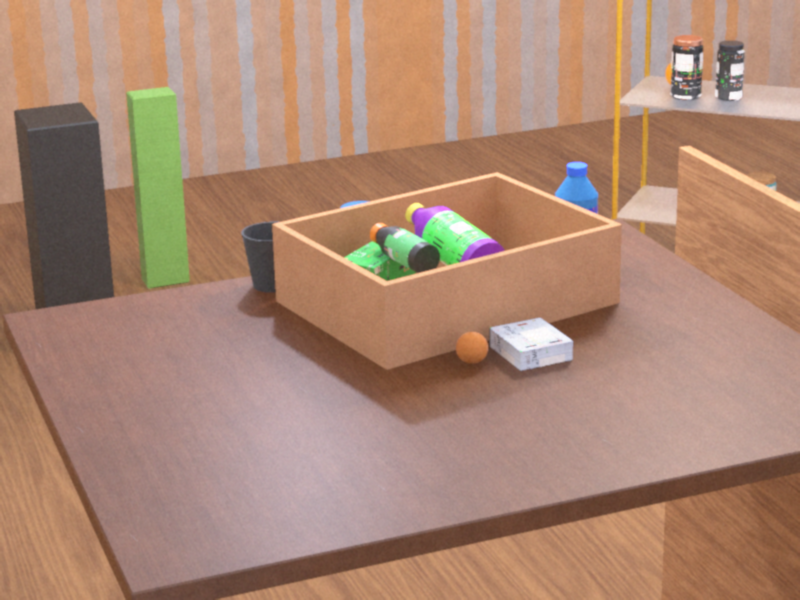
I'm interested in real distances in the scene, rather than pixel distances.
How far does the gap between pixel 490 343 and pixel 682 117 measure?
426.8cm

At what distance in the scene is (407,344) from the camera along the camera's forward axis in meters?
2.329

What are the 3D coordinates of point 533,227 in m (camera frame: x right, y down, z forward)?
(0.202, -0.110, 2.643)

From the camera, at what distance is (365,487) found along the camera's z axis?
2017 mm

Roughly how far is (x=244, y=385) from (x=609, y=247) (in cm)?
56.8

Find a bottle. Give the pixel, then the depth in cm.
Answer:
[450, 234], 241.9 cm

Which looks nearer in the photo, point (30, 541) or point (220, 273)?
point (30, 541)

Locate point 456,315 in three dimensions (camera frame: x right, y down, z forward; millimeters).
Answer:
(76, 21, 2360)

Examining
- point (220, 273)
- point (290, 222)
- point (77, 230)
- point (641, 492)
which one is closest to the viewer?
point (641, 492)

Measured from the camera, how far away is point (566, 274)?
2448mm

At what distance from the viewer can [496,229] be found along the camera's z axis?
2729 mm

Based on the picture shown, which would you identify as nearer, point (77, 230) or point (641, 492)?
point (641, 492)

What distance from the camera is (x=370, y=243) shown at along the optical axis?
2.549 m

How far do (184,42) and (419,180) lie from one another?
0.903m

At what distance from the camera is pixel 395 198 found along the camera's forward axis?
2606mm

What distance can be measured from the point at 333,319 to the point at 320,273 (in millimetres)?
66

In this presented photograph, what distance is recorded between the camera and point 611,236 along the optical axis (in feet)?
8.114

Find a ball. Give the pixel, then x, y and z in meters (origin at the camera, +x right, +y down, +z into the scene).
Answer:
[472,347], at (0.096, 0.063, 2.309)

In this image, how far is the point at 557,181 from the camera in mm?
5813
